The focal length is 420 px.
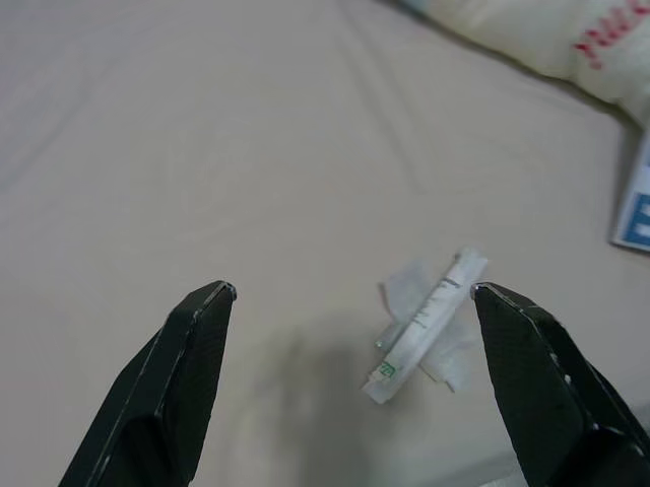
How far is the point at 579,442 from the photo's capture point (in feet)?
0.217

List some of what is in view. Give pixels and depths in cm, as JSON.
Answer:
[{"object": "small white wrapper", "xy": [427, 324], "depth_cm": 33.2}]

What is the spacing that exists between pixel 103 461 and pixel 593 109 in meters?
0.469

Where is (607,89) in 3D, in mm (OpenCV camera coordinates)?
(250, -136, 367)

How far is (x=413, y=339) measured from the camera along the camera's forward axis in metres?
0.329

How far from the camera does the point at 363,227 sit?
1.278 feet

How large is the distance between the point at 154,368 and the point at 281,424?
0.283 m

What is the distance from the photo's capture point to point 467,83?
440mm

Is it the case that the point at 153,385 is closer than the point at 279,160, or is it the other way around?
the point at 153,385

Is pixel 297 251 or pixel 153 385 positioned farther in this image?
pixel 297 251

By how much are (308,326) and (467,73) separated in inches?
12.54

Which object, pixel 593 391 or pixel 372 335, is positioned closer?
pixel 593 391

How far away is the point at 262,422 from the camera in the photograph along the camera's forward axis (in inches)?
13.02

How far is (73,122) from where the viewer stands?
0.526 m

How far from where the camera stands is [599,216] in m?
0.351

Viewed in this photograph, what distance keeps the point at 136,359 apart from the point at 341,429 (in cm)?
27.6

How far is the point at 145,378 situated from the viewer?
0.235 feet

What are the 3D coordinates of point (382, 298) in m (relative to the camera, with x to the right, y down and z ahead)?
(0.047, 0.049, 0.356)
